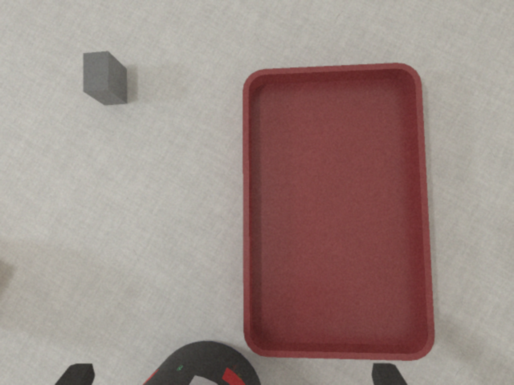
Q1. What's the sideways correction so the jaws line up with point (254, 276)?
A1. right 0.6 cm

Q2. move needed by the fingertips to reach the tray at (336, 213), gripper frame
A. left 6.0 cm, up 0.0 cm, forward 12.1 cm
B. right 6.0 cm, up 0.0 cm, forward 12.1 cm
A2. B

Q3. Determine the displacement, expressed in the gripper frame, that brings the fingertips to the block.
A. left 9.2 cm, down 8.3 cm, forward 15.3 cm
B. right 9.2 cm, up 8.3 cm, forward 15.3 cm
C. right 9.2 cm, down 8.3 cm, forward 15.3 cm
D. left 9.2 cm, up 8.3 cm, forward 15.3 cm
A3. D

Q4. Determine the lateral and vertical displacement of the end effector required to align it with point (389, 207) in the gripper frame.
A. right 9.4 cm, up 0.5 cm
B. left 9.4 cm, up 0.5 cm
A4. A

